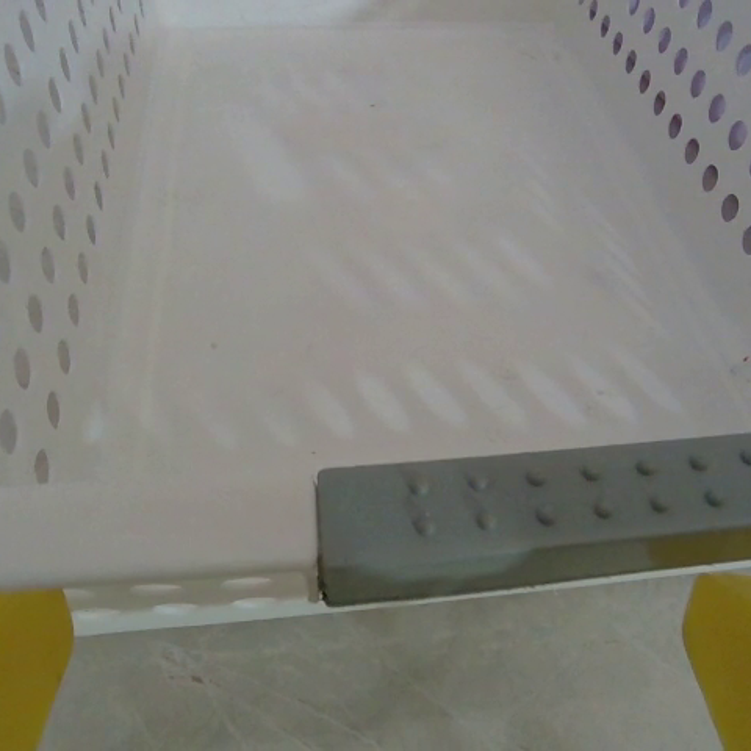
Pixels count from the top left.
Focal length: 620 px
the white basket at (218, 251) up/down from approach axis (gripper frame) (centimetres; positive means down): -2
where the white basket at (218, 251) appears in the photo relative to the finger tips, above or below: above
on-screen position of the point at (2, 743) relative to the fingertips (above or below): below
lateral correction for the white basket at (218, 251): left
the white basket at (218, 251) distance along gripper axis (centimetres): 13
